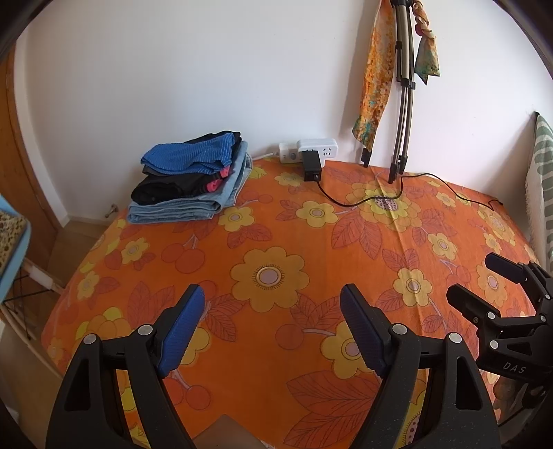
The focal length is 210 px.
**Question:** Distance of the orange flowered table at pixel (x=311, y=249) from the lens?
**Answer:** The camera is 12.2 inches from the orange flowered table at pixel (x=311, y=249).

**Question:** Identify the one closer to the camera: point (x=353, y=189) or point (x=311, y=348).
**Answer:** Point (x=311, y=348), it seems.

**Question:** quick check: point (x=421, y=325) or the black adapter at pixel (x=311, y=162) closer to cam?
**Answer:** point (x=421, y=325)

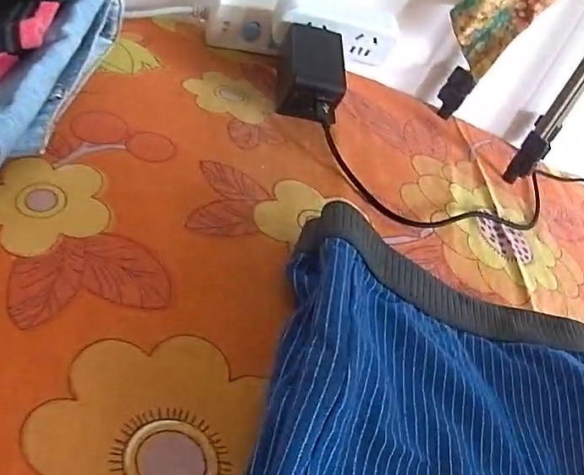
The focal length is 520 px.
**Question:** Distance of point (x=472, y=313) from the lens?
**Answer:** The camera is 10.2 inches from point (x=472, y=313).

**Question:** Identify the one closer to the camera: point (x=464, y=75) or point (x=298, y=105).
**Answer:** Point (x=298, y=105), it seems.

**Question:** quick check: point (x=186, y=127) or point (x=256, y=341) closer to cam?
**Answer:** point (x=256, y=341)

